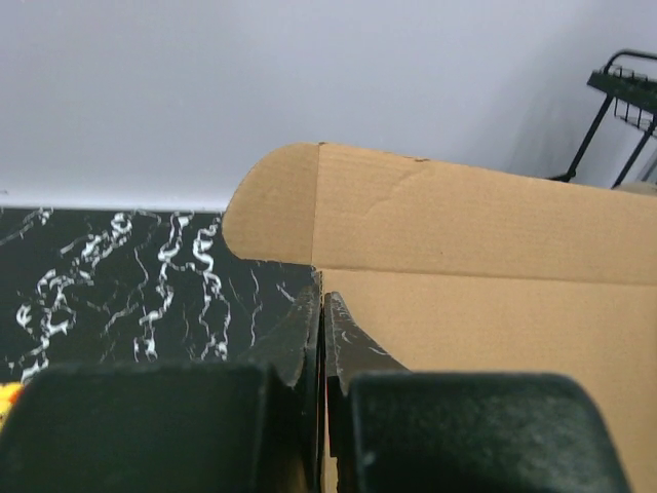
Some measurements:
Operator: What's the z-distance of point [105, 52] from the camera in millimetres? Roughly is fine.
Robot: 444 millimeters.
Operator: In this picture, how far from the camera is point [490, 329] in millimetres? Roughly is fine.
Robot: 217 millimeters.
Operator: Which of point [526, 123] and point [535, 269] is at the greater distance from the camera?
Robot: Point [526, 123].
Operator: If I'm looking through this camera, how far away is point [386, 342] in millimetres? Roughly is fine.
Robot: 196 millimeters.
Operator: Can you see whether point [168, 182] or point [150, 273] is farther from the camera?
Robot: Point [168, 182].
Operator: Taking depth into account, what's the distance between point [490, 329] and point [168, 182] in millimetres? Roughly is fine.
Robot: 484 millimeters.
